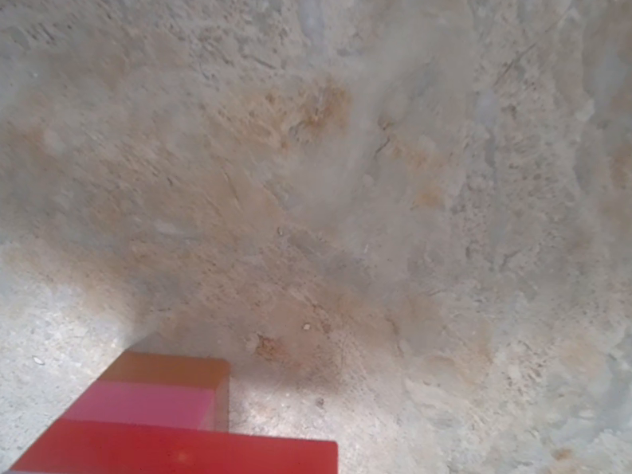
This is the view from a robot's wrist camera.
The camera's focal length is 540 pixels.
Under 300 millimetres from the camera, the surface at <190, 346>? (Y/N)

Y

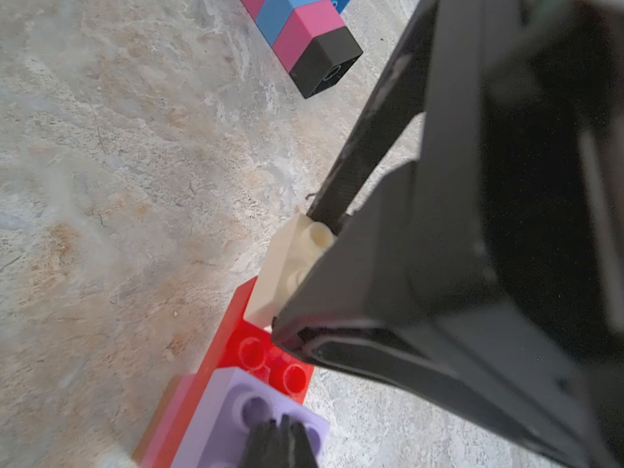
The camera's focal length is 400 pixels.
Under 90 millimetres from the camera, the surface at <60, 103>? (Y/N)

N

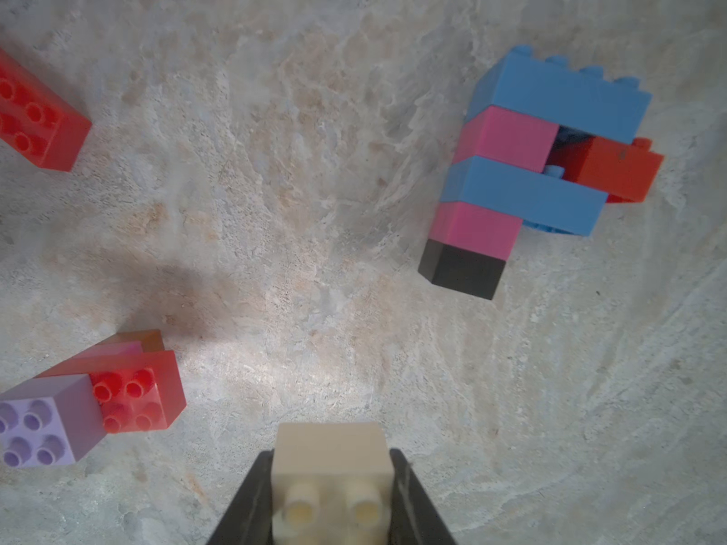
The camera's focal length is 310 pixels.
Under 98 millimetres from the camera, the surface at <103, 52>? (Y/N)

N

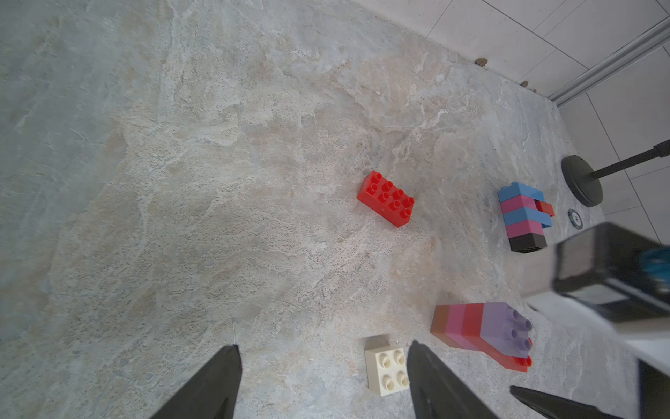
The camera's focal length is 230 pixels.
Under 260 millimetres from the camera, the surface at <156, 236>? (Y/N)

Y

